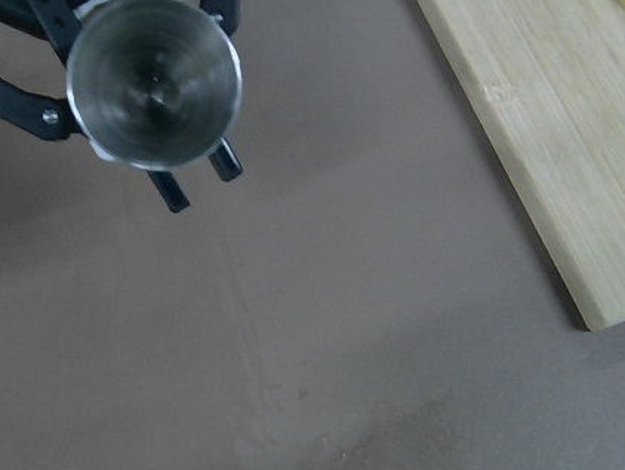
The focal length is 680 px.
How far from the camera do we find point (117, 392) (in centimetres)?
34.5

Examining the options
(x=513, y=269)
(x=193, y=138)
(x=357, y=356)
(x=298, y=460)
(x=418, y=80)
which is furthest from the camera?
(x=418, y=80)

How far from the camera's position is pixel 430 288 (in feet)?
1.25

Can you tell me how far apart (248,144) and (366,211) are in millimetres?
80

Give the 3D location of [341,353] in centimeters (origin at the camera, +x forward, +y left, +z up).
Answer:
(36.4, -1.5, -6.3)

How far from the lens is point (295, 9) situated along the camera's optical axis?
1.450ft

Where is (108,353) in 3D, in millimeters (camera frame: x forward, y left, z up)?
(352, 107, -62)

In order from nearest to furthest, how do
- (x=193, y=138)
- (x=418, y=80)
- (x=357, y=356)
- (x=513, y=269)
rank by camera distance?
1. (x=193, y=138)
2. (x=357, y=356)
3. (x=513, y=269)
4. (x=418, y=80)

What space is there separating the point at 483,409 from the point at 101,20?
27.4 cm

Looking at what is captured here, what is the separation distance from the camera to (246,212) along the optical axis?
0.39 metres

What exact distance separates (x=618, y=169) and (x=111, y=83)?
0.31 metres

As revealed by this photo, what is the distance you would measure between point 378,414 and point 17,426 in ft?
0.61

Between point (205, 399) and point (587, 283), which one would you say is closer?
point (205, 399)

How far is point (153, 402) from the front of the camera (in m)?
0.34

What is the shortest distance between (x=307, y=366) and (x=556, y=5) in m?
0.27

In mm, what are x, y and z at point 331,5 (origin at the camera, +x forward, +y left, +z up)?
(446, -11, 146)

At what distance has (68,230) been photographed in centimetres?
37.4

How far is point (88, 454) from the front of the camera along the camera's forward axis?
0.33m

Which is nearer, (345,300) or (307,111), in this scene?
(345,300)

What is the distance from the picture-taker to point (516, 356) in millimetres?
372

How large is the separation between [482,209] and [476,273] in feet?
0.13

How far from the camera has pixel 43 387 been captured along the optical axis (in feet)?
1.12

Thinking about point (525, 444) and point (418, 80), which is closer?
point (525, 444)
